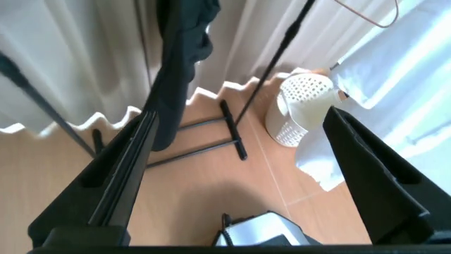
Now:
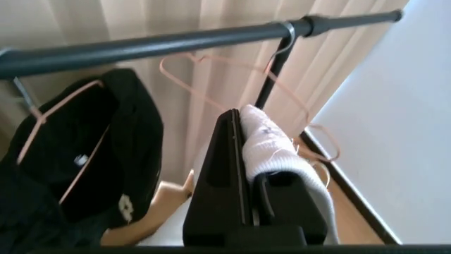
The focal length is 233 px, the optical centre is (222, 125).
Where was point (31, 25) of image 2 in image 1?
out of view
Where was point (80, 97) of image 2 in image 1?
out of view
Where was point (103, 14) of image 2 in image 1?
out of view
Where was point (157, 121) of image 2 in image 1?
out of view
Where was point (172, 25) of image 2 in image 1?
out of view
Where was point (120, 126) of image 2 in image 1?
out of view
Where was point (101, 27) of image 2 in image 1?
out of view
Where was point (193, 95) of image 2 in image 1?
out of view
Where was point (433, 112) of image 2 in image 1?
out of view
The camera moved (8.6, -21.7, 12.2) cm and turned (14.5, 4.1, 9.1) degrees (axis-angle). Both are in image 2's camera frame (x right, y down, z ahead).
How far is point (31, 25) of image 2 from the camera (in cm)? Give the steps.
Same point in image 1: out of view, so can't triangulate
Depth ~ 41.5 cm
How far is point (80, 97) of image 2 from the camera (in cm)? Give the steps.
Same point in image 1: out of view, so can't triangulate
Depth ~ 36.5 cm
